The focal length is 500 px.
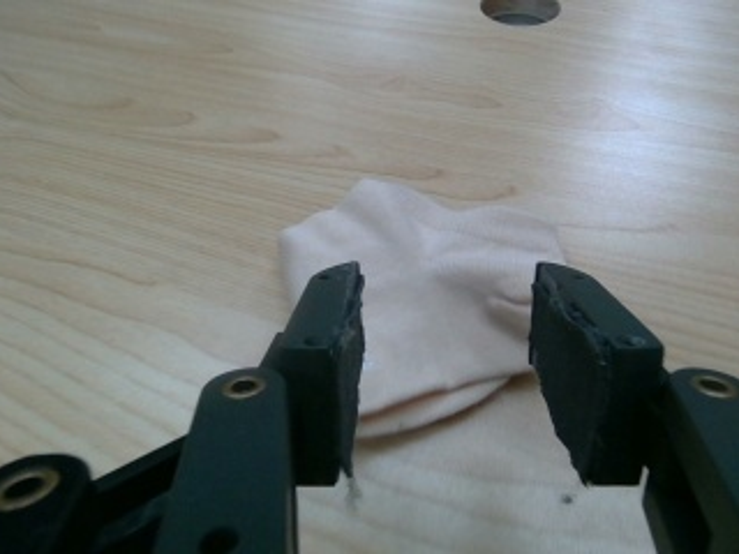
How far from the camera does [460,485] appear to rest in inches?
5.73

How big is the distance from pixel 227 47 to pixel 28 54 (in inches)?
4.85

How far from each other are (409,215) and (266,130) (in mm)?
110

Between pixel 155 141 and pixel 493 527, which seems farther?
pixel 155 141

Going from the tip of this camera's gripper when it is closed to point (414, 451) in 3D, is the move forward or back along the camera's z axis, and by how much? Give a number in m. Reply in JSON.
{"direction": "forward", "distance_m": 0.042}

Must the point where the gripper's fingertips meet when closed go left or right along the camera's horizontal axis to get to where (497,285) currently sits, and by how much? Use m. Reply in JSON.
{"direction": "right", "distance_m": 0.023}

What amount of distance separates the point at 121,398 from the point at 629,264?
7.43 inches

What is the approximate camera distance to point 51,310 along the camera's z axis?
0.20 meters

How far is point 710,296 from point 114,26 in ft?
1.21

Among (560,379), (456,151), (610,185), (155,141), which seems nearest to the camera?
(560,379)

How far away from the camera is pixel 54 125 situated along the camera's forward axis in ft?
0.90

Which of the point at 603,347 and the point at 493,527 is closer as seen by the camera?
the point at 603,347

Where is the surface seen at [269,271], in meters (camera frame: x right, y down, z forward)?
(-0.039, -0.002, 0.201)

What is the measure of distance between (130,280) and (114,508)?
0.16m

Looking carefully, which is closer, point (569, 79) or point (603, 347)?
point (603, 347)

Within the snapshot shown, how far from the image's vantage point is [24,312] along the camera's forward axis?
0.661 ft

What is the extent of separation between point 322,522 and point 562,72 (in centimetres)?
24.6

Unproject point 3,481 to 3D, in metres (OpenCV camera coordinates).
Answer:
(-0.040, 0.023, 0.058)

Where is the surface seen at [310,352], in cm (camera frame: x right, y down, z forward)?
(-0.8, 1.1, 7.4)

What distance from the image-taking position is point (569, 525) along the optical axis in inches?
5.35

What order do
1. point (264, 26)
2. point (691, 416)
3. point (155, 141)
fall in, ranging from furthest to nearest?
point (264, 26) > point (155, 141) > point (691, 416)

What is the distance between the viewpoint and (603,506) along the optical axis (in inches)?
5.42

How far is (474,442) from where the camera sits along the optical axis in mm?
153

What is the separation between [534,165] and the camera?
223mm

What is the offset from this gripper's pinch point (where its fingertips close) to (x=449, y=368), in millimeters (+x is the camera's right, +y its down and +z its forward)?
(7, 22, 44)

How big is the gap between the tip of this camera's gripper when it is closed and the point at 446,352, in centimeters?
5.0

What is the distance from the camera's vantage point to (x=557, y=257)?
0.572ft
